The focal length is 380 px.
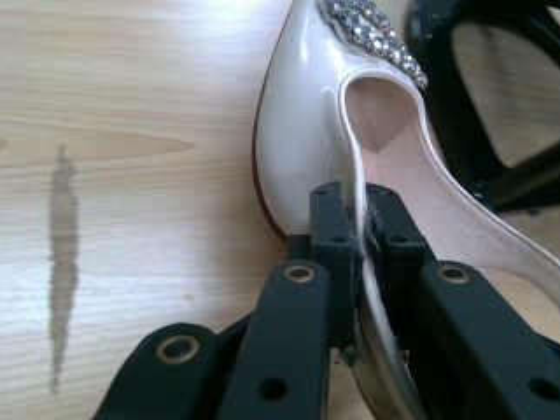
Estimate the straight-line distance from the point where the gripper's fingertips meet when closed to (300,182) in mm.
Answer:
29

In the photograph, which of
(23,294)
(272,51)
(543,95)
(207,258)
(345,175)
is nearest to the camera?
(345,175)

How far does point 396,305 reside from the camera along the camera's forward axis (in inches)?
3.33

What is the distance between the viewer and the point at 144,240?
16.0cm

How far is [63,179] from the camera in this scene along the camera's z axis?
159 millimetres

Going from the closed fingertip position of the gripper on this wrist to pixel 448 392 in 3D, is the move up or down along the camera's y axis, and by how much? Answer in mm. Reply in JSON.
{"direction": "down", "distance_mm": 30}

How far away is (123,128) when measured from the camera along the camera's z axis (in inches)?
6.87

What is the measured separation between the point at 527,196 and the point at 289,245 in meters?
0.23

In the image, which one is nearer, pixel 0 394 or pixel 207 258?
pixel 0 394

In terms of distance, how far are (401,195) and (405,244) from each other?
87mm

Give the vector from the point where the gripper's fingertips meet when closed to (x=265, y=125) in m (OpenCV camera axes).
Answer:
(-0.025, -0.034, 0.032)

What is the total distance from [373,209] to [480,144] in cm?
18.9

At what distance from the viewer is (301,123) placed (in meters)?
0.14

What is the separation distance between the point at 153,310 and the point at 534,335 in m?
0.13

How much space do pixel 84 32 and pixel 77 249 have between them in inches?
4.15

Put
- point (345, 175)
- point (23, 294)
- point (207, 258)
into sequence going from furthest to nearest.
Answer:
1. point (207, 258)
2. point (23, 294)
3. point (345, 175)

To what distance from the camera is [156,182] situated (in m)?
0.17

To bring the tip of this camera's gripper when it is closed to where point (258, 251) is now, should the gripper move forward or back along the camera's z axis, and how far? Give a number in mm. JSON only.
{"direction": "forward", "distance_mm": 65}

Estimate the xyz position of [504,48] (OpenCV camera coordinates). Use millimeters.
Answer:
(209, -151, 334)

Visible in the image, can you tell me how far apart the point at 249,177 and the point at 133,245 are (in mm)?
61

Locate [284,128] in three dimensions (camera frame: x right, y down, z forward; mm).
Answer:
(2, -29, 138)

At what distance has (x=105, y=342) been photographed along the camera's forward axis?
0.14 meters

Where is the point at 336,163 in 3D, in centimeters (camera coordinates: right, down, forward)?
(1.9, -1.5, 12.5)

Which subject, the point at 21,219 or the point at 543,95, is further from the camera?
the point at 543,95

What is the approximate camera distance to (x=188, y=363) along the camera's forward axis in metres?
0.06

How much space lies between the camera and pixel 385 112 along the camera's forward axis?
164 millimetres

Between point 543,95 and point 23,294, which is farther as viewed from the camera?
point 543,95
